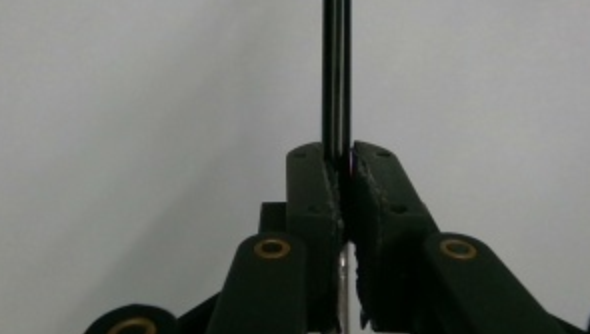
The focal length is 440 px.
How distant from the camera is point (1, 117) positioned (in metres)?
0.21

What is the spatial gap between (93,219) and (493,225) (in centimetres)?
18.0

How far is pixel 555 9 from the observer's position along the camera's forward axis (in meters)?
0.22

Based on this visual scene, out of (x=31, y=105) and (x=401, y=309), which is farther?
(x=31, y=105)

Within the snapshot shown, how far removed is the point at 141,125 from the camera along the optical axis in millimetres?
206

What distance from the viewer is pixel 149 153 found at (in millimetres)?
203

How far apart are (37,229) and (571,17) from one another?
0.28m

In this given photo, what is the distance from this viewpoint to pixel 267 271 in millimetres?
67

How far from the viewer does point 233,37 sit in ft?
0.70

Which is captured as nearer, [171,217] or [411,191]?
[411,191]

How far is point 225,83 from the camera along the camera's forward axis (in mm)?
210

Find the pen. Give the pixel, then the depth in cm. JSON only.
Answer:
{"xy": [337, 33], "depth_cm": 9.1}

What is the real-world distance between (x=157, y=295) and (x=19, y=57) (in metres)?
0.14

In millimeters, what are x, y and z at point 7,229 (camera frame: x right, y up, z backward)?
(-129, -28, -195)

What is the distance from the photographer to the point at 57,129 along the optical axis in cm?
20.5

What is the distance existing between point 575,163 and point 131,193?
206 mm

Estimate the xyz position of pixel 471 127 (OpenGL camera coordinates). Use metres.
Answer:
(0.084, 0.019, -0.205)

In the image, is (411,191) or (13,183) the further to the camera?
(13,183)
